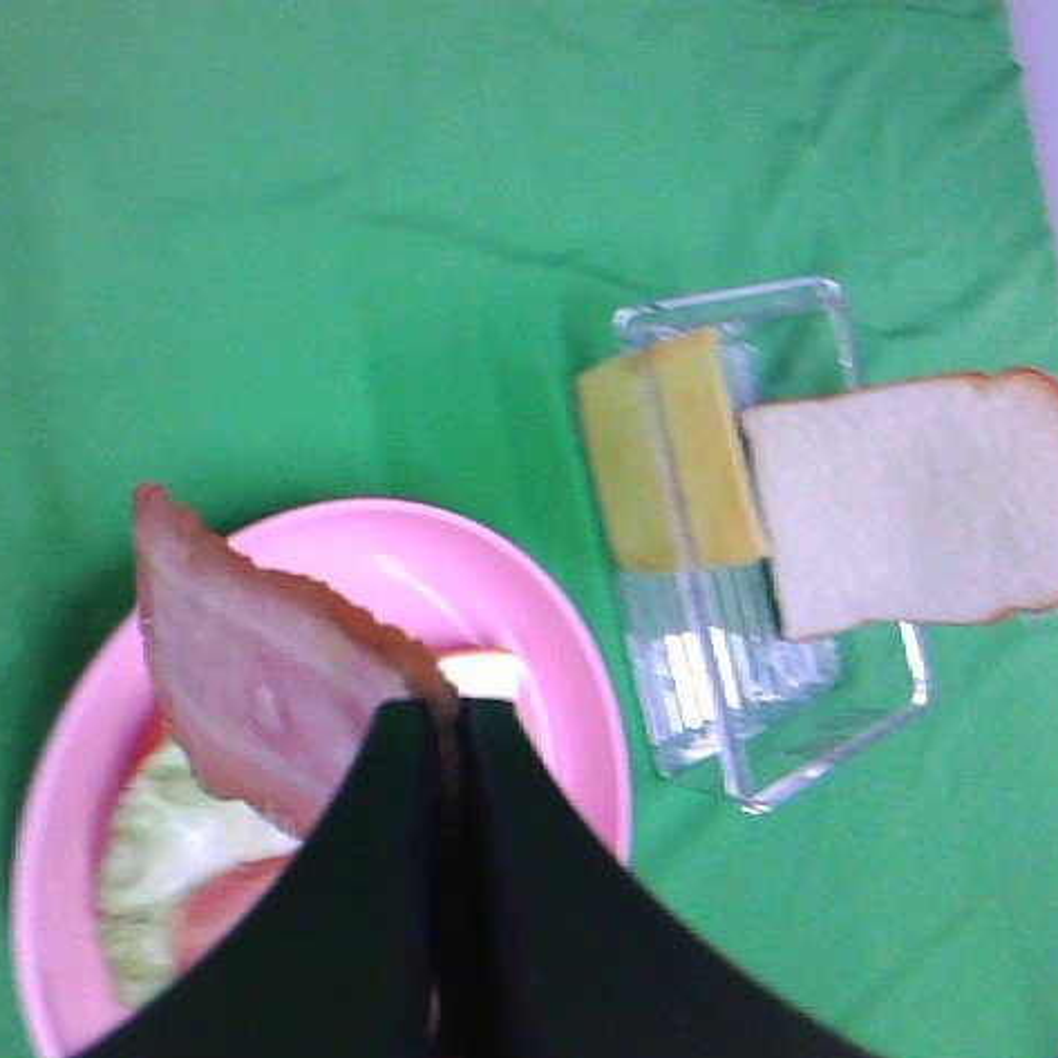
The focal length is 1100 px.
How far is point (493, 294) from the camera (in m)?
0.436
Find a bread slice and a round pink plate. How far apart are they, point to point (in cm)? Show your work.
Bread slice: at (936, 497), depth ≈ 44.7 cm
Round pink plate: at (428, 569), depth ≈ 37.9 cm
Offset across the image ≈ 20.5 cm
Depth offset = 44.7 - 37.9 = 6.8 cm
Straight-line distance = √(offset across the image² + depth offset²) = √(20.5² + 6.8²) = 21.6 cm
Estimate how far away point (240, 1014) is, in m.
0.065
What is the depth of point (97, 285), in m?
0.342
